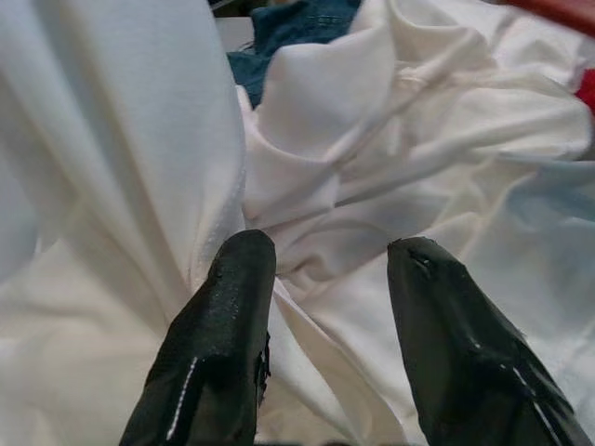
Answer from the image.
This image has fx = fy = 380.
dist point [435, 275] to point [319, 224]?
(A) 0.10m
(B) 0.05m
A
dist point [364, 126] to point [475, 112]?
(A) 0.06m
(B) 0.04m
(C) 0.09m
A
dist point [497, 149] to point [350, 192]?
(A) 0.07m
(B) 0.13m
A
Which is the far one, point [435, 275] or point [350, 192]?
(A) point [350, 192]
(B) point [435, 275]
A
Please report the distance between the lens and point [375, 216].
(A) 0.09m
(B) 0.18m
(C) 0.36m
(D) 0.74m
B
